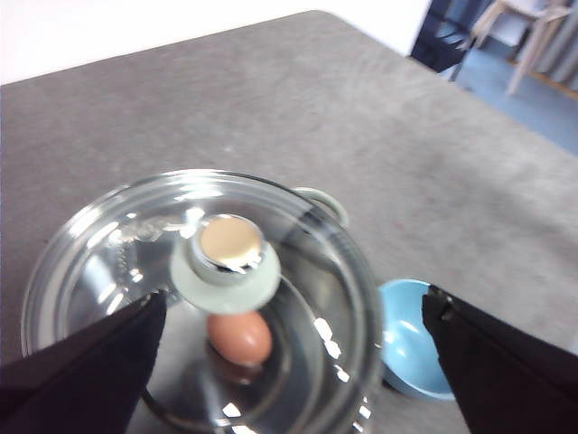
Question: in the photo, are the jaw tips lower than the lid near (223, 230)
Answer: yes

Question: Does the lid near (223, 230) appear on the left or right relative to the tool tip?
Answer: left

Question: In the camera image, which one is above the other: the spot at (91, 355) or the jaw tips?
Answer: the jaw tips

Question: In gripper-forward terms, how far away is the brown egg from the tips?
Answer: approx. 6.3 inches

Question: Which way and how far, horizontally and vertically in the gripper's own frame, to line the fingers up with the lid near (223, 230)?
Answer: left: 1.8 inches / down: 1.1 inches

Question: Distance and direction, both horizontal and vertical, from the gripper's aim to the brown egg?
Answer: left: 1.7 inches / down: 5.3 inches

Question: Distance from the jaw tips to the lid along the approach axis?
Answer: approx. 5.0 inches

